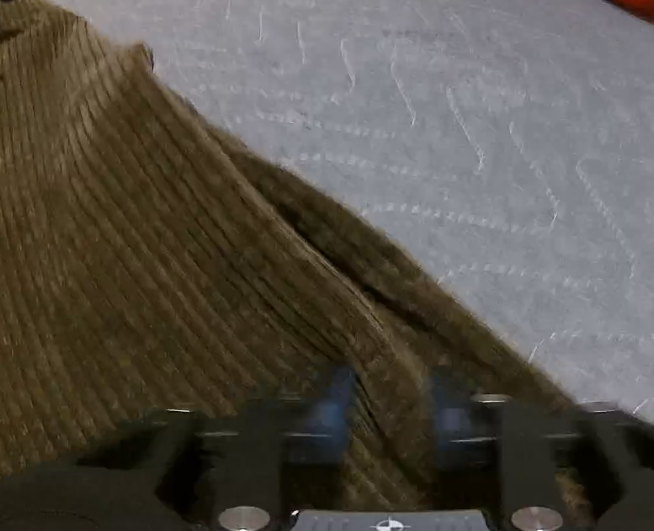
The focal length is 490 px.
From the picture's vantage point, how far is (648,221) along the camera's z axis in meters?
0.255

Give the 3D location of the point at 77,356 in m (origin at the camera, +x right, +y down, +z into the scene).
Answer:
(-0.091, 0.032, 0.159)

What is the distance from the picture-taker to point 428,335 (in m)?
0.160

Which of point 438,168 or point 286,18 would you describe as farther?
point 286,18

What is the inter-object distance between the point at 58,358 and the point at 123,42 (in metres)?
0.316

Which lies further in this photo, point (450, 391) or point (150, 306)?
point (150, 306)

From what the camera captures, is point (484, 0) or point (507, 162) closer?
point (507, 162)

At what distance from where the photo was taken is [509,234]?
0.791 feet

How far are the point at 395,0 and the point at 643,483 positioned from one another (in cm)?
50.1

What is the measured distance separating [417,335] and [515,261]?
9.5 cm

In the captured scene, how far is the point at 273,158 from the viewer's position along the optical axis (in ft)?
0.887

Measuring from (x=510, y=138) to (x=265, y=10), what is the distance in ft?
0.873

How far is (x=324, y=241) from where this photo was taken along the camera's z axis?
0.586 feet

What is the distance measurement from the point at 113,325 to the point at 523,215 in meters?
0.208

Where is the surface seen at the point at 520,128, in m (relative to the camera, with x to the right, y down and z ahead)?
(0.130, -0.094, 0.308)

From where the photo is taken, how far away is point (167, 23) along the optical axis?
39.5 centimetres

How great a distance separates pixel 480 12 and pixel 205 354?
0.463 meters

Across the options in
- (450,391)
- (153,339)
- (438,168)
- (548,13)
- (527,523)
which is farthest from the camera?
(548,13)

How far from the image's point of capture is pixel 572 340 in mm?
199

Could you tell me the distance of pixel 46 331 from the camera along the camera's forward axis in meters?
0.166

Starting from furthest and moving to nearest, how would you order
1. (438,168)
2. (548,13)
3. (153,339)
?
(548,13) > (438,168) > (153,339)

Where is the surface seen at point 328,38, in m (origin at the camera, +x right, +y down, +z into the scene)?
(-0.003, -0.188, 0.380)

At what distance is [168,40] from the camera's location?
14.59 inches
